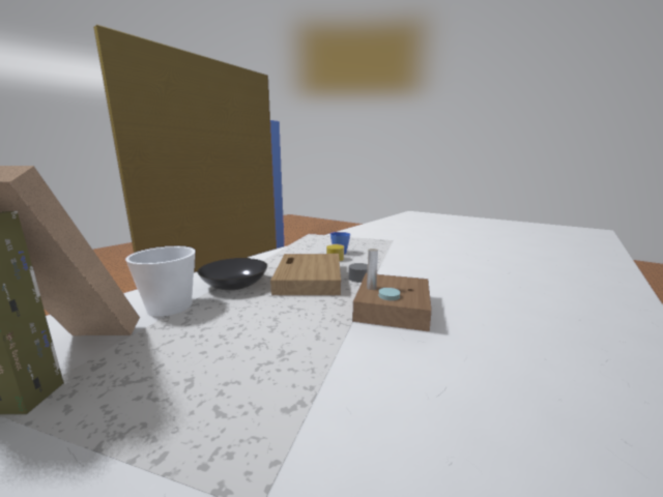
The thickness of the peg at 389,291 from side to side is 2.7 centimetres.
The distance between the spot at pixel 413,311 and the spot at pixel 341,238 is 32.0 centimetres.
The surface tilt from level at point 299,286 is 90°.
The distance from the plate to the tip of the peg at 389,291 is 0.6 centimetres.
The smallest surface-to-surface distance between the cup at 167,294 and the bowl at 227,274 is 1.7 centimetres.
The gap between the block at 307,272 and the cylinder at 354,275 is 1.6 centimetres.
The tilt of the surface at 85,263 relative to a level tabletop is 90°.
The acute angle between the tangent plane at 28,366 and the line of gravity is 0°.
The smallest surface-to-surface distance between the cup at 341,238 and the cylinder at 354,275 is 12.2 centimetres.
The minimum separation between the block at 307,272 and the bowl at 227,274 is 1.4 centimetres.
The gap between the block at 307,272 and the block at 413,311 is 3.3 centimetres.
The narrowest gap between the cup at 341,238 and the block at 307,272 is 6.8 centimetres.
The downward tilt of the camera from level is 15°.
